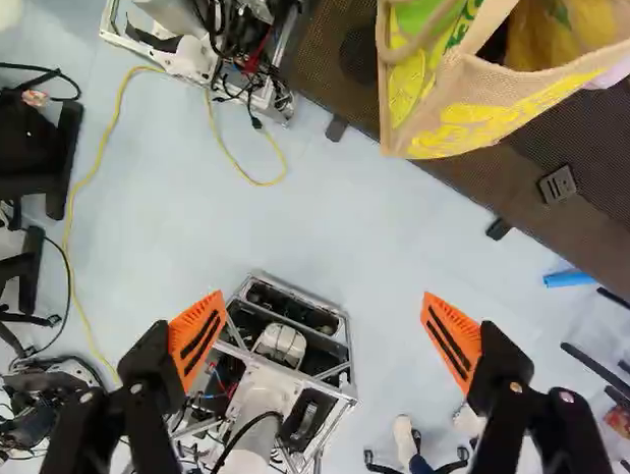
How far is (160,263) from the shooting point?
1.258m

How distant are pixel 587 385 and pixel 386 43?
2043 mm

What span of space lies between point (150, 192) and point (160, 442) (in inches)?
52.96

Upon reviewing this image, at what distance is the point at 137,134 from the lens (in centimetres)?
112.4

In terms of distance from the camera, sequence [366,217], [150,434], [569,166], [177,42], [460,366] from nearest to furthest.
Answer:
[150,434] < [460,366] < [569,166] < [177,42] < [366,217]

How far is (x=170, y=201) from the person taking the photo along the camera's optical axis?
118.5cm

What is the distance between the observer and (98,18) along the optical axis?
3.311 feet

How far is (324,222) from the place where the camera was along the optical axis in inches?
45.57

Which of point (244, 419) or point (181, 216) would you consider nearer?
point (244, 419)

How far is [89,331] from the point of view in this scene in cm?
138.7

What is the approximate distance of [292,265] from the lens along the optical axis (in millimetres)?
1219

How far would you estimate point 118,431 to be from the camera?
107 mm

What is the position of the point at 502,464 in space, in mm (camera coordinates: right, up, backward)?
(62, -75, -73)

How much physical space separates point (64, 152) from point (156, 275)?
0.679 m

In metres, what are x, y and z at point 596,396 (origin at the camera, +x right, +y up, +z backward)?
(1.649, -0.928, -1.256)

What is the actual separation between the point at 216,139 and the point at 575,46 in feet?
3.755

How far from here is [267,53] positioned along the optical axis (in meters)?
0.663

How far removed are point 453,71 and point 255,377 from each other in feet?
2.708

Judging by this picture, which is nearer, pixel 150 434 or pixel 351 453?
pixel 150 434

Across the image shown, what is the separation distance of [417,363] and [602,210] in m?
1.127

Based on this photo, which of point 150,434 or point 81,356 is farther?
point 81,356

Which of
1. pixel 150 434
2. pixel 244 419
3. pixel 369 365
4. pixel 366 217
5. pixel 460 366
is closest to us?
pixel 150 434

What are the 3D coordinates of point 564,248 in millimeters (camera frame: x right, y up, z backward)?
(531, -24, -488)
